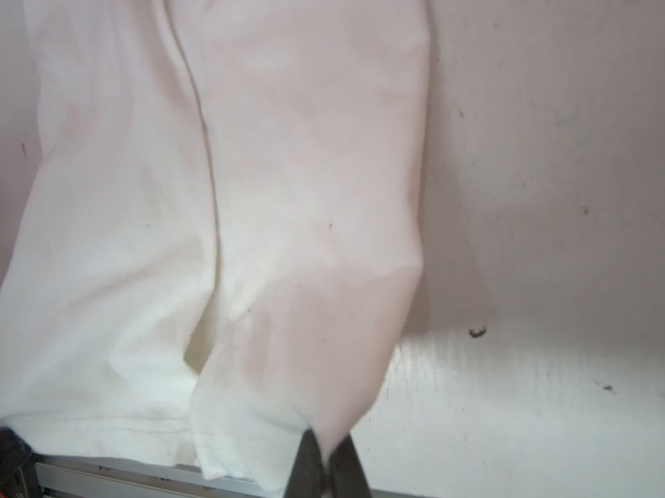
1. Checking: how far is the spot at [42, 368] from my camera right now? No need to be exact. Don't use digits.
Twenty-one centimetres
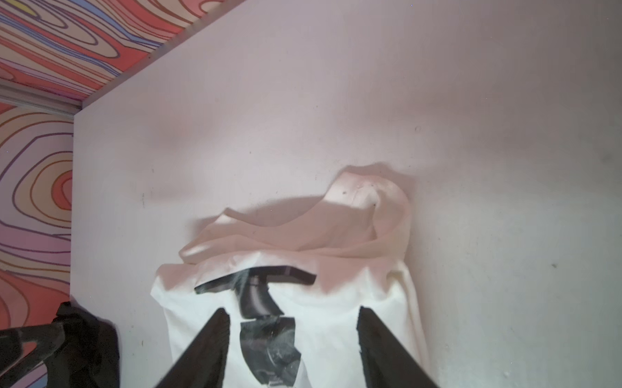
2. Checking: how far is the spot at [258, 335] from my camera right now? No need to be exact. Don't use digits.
Twenty centimetres
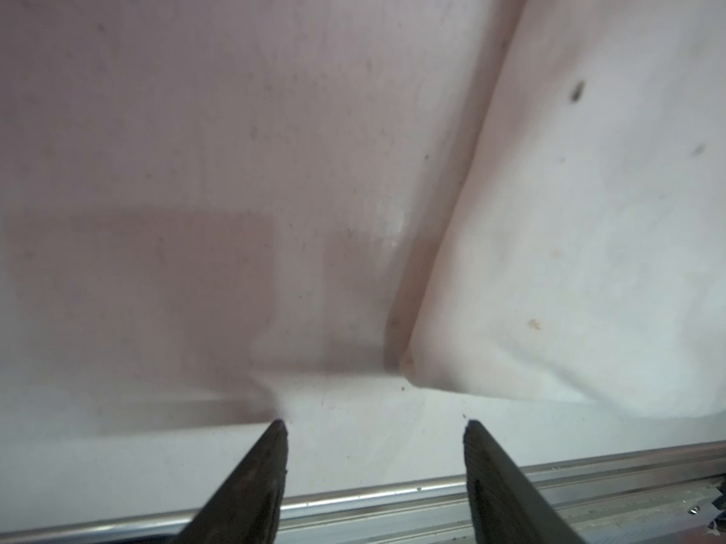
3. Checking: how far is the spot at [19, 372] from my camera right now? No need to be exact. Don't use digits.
Eight centimetres
